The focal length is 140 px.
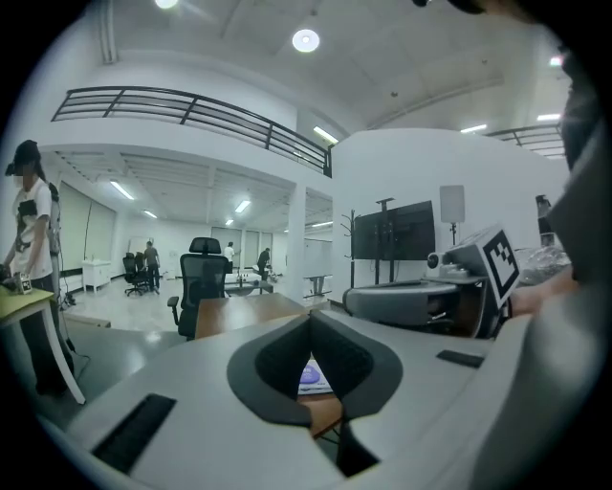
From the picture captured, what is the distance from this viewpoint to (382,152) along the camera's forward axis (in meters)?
2.175

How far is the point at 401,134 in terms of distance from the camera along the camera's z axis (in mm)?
1867

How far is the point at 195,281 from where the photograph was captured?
126.0 cm

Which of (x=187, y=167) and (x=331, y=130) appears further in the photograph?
(x=331, y=130)

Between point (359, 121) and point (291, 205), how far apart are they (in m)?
4.370

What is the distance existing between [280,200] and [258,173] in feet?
5.361

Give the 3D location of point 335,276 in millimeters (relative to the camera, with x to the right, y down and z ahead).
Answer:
(575, 667, 2887)

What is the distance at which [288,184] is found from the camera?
2523mm

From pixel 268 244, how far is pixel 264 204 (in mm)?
2175

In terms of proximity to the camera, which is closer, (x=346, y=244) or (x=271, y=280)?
(x=346, y=244)

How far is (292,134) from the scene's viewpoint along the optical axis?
2655 mm

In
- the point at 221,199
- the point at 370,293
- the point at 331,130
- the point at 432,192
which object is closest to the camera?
the point at 370,293

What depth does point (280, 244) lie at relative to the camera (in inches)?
233.54

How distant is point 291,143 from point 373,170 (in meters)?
1.800

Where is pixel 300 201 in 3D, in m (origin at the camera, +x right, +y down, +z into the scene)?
(-0.114, -0.759, 2.536)

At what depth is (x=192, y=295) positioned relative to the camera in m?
1.201

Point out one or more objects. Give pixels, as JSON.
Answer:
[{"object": "wipes pack", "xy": [313, 375]}]

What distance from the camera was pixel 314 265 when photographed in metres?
3.290
